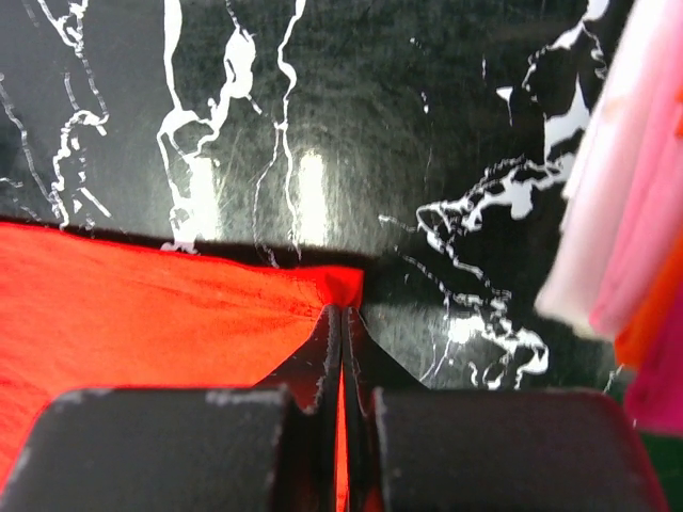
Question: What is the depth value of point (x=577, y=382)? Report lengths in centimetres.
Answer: I'd estimate 14.2 cm.

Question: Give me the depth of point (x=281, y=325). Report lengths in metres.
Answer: Roughly 0.173 m.

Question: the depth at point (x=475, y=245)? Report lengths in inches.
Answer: That's 5.3 in.

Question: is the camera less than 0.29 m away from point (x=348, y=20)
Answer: yes

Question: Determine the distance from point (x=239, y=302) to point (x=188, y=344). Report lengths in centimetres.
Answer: ~4.4 cm

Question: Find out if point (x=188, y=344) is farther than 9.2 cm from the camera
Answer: yes

